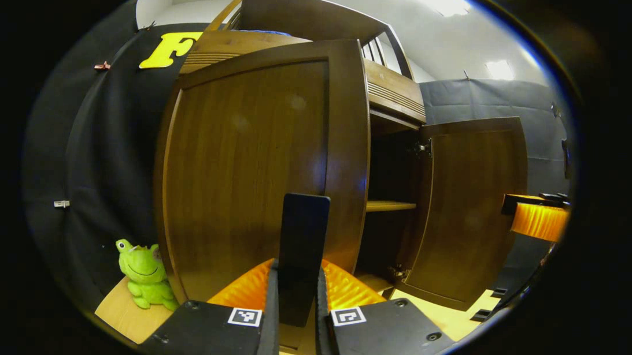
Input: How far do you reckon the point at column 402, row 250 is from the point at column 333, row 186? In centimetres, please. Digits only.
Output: 43
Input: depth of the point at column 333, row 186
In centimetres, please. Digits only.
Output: 15
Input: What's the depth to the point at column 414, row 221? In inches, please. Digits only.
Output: 17
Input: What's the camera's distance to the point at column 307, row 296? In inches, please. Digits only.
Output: 4
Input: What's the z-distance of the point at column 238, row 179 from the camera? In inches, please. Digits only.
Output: 7
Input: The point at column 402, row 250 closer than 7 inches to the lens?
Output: no
